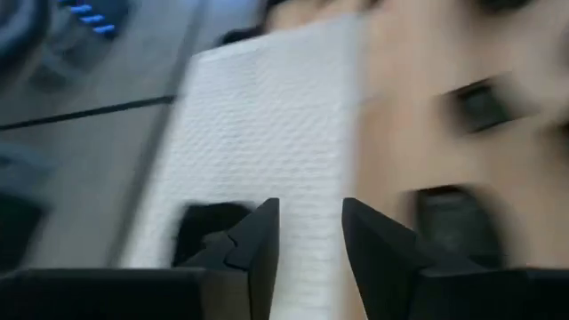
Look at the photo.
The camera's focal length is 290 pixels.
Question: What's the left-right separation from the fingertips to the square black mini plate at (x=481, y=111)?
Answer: Just about 8.5 inches right.

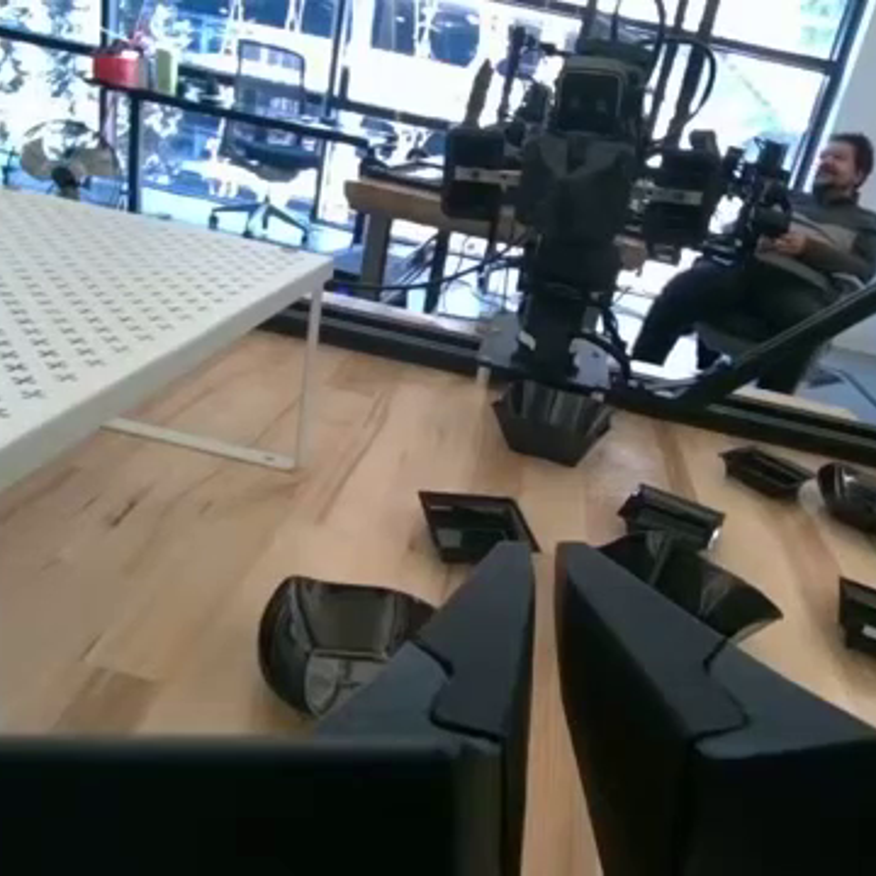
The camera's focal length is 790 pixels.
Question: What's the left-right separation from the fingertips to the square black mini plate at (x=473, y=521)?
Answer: Just about 0.5 inches left.

